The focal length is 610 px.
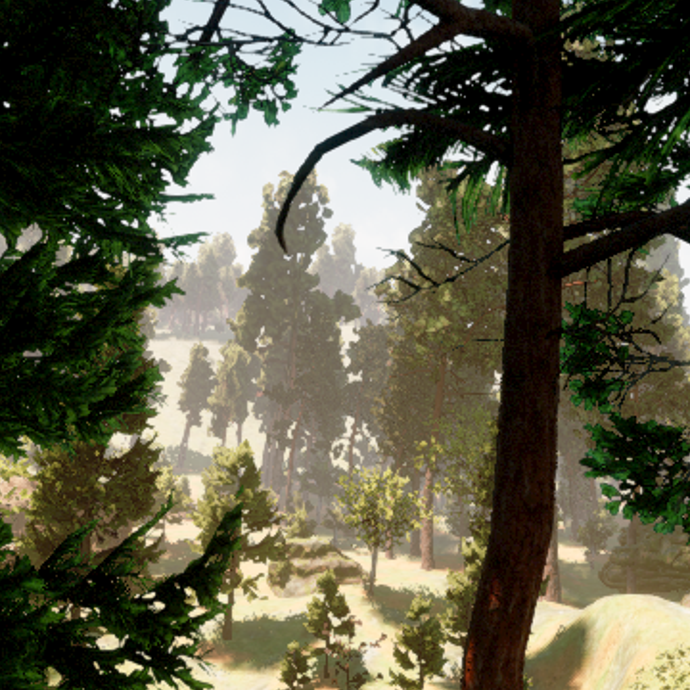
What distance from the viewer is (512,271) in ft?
20.9

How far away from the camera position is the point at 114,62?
4.77 metres

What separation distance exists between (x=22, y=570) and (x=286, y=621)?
47836 millimetres

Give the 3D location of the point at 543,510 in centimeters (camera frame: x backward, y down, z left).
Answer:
(-596, 158, -187)

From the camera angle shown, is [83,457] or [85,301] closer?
[85,301]

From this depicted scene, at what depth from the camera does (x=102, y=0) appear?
4225 millimetres

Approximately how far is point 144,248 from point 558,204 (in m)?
4.06

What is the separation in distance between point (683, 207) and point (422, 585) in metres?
56.9

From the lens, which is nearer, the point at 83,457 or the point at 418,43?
the point at 418,43

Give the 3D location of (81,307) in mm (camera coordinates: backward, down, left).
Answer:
(-6301, -394, 2793)

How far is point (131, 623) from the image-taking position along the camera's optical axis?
16.8 feet

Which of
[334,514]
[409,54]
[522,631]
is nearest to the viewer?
[409,54]

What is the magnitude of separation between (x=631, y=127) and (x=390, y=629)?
146ft

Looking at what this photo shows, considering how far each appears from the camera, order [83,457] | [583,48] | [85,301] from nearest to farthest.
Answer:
[85,301] < [83,457] < [583,48]

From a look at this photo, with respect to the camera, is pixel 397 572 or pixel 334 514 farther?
pixel 334 514

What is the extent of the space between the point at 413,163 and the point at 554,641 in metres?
41.5

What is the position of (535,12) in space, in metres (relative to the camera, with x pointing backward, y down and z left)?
(-6.27, -3.30, -1.87)

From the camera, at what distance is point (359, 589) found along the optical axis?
169 feet

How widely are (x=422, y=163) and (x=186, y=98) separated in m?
3.10

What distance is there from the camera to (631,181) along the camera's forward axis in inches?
294

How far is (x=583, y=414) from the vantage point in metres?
57.6

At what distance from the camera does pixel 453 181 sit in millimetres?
7886

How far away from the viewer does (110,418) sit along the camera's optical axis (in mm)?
6645
